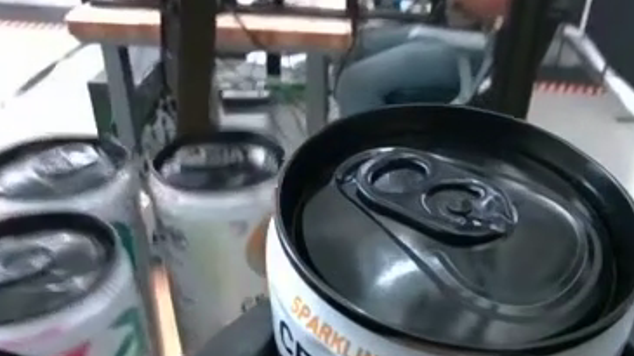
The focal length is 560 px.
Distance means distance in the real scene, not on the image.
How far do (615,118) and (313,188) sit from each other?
3280 millimetres

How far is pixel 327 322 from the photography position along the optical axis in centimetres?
7.2

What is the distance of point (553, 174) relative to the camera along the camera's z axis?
0.309ft

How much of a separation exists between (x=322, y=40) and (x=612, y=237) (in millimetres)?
1537

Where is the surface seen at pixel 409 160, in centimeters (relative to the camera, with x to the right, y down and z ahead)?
(1.6, -0.3, 9.5)

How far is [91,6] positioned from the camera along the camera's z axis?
70.08 inches

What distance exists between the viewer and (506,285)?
2.98 inches

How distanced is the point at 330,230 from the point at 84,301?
0.356 feet

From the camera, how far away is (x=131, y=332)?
17.8 centimetres

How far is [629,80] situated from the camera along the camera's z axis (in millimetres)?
3130

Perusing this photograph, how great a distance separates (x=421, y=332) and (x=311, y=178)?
0.03 metres

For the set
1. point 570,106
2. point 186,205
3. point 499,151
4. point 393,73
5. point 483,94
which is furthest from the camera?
point 570,106

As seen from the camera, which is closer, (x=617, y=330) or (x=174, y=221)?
(x=617, y=330)

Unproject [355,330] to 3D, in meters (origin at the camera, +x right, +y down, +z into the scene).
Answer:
(0.005, 0.019, 0.069)

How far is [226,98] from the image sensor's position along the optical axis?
268.5 cm

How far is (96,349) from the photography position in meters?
0.17

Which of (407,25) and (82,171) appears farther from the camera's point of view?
(407,25)

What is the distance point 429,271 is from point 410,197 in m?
0.01

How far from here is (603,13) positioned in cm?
336.1

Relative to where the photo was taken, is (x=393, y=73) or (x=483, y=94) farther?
(x=393, y=73)

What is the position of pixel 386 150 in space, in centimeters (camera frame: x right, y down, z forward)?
(1.2, -0.5, 9.7)

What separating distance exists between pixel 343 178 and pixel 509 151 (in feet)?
0.10

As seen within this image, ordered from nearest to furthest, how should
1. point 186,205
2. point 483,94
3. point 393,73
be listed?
point 186,205, point 483,94, point 393,73
